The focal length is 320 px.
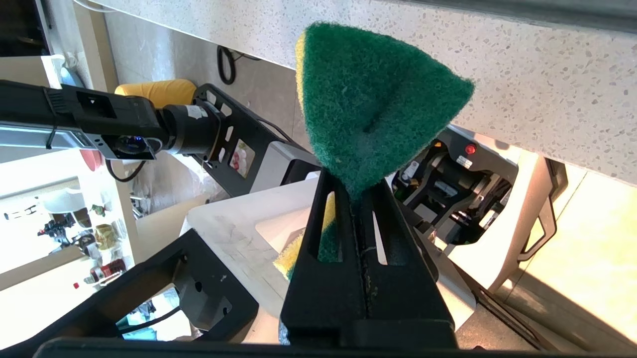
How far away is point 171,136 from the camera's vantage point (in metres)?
0.53

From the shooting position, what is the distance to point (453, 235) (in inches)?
43.24

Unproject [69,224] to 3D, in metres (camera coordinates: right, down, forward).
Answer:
(-3.168, 0.567, 4.053)

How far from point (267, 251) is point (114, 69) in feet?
12.53

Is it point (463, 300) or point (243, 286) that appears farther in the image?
point (463, 300)

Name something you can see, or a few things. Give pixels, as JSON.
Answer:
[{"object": "sponge", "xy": [368, 109]}]

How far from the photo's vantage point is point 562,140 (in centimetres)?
26.7

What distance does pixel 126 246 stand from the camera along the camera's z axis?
1.48 metres

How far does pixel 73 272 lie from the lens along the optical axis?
3.43m

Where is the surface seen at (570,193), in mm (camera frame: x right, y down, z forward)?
(804, 41, 1011)

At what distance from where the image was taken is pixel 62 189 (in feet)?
11.23

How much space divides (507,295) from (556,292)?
0.16m

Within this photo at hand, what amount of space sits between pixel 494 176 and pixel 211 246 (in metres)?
0.99

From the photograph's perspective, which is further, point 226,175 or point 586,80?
point 226,175

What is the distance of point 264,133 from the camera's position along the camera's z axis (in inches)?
21.17

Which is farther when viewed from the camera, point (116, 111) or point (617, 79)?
point (116, 111)

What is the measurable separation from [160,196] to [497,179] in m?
3.34

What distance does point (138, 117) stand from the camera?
1.539 ft
